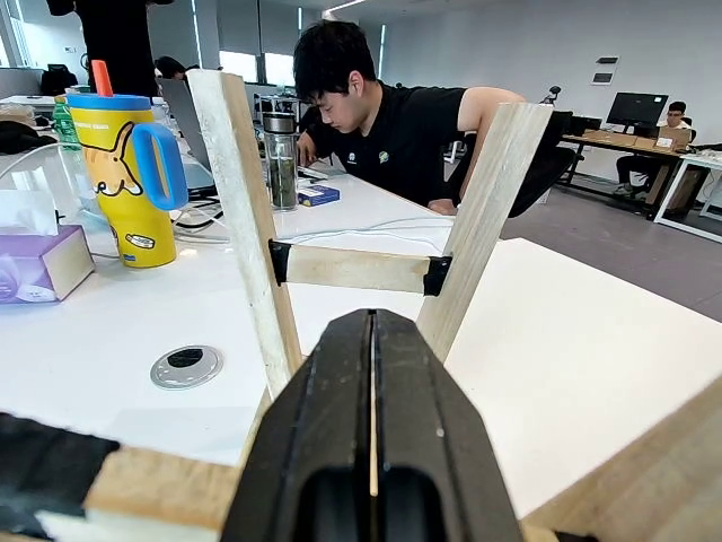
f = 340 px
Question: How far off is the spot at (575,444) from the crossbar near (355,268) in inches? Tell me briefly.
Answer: Around 8.9in, point to point.

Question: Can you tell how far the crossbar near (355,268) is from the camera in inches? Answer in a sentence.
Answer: I'd estimate 8.4in.

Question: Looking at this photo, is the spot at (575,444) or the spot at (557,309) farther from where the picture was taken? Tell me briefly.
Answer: the spot at (557,309)

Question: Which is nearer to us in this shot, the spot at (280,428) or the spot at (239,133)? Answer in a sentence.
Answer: The spot at (280,428) is in front.

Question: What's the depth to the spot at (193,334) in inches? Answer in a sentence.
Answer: Its depth is about 13.8in.

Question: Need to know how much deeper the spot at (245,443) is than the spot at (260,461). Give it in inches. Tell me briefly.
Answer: 7.5in.

